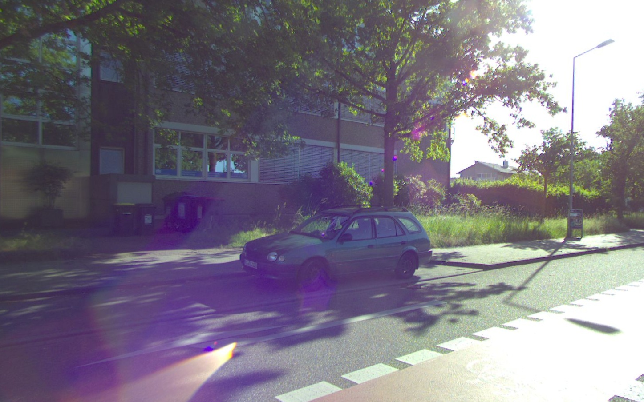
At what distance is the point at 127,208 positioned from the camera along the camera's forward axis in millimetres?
14599

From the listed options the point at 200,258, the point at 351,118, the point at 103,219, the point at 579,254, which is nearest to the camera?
the point at 200,258

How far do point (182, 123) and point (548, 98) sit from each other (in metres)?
15.2

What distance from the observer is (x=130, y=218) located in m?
14.7

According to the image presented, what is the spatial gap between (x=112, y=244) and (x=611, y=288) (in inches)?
459

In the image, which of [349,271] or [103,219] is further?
[103,219]

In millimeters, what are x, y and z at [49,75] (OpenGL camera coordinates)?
(-3684, 1636, -6189)

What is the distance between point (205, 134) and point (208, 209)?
20.9ft

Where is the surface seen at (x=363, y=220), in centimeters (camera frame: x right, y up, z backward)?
(88, -39, -908)

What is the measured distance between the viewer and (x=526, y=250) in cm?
1357

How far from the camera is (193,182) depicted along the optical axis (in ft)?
66.3

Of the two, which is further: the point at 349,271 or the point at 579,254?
the point at 579,254

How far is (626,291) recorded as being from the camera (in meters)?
7.60

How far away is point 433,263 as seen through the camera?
11.0 m

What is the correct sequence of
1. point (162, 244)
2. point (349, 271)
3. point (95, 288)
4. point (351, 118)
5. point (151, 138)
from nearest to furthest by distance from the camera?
point (95, 288) < point (349, 271) < point (162, 244) < point (151, 138) < point (351, 118)

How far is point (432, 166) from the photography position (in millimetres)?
30679

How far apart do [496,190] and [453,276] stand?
2073 centimetres

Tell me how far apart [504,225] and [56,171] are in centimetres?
1619

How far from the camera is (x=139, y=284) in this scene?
25.4 feet

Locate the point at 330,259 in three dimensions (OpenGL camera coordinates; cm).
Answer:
(16, -101, -793)

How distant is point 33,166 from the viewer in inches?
647

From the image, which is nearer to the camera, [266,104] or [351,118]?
[266,104]

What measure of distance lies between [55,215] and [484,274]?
44.1ft
